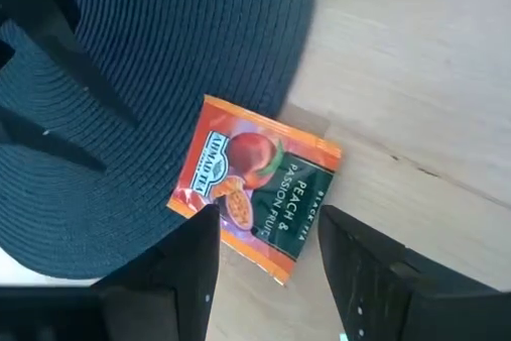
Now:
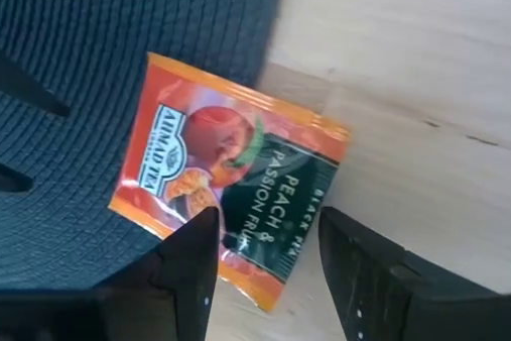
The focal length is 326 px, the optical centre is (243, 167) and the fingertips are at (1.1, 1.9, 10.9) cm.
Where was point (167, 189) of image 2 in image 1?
[212, 191]
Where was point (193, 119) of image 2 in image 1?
[233, 141]
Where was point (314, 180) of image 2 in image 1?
[318, 184]
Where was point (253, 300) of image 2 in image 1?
[271, 274]
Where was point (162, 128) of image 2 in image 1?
[211, 147]
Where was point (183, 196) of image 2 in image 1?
[224, 196]
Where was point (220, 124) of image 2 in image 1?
[253, 145]
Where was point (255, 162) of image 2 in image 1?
[276, 172]
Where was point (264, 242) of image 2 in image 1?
[281, 230]
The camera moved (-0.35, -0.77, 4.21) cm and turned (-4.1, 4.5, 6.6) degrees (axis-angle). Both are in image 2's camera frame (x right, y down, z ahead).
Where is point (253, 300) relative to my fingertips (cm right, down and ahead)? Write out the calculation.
In image 1: (271, 274)
Lens distortion: small
Without the rotation = (271, 274) rotated by (4.1, -4.5, -6.6) degrees = (256, 246)
Parallax in y = 246 - 300 = -54 px
Pixels from centre = 246 - 167 = 79 px
Depth = (focal length · move down - pixels from centre · move ahead) / parallax = (326 · (-0.77) - 79 · 4.21) / (-54) = (-251.02 - 332.59) / (-54) = -583.61 / (-54) = 10.8 cm
Right of the camera = (x - centre x) · depth / focal length = (253 - 243) · 10.8 / 326 = 0.3 cm
Down from the camera = (y - centre y) · depth / focal length = (300 - 167) · 10.8 / 326 = 4.4 cm
From the fingertips = (right, down, depth) - fingertips = (0.3, 4.4, 10.8) - (1.1, 1.9, 10.9) = (-0.8, 2.5, -0.1) cm
Between the fingers? no
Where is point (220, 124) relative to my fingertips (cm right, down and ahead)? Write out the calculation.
In image 1: (253, 145)
Lens distortion: small
Without the rotation = (253, 145) rotated by (4.1, -4.5, -6.6) degrees = (223, 122)
Parallax in x = 223 - 220 = 3 px, too small to triangulate
Depth by eye ≈ 10.4 cm
Right of the camera = (x - centre x) · depth / focal length = (220 - 243) · 10.4 / 326 = -0.7 cm
Down from the camera = (y - centre y) · depth / focal length = (124 - 167) · 10.4 / 326 = -1.4 cm
From the fingertips = (right, down, depth) - fingertips = (-0.7, -1.4, 10.4) - (1.1, 1.9, 10.9) = (-1.8, -3.3, -0.5) cm
Between the fingers? no
